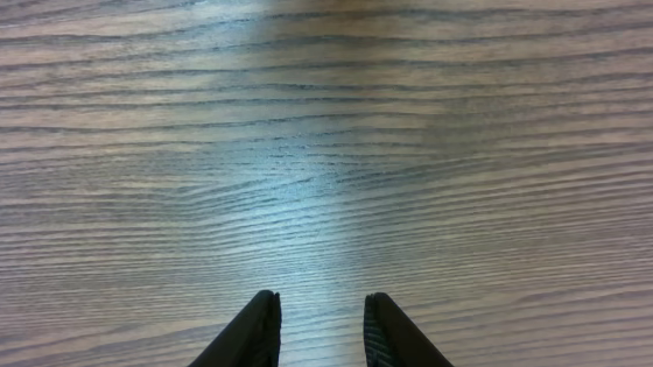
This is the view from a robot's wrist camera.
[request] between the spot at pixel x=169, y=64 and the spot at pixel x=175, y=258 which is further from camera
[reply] the spot at pixel x=175, y=258
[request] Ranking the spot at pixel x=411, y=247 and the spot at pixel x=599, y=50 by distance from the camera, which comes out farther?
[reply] the spot at pixel x=411, y=247
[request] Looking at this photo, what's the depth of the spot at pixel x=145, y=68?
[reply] 5 inches
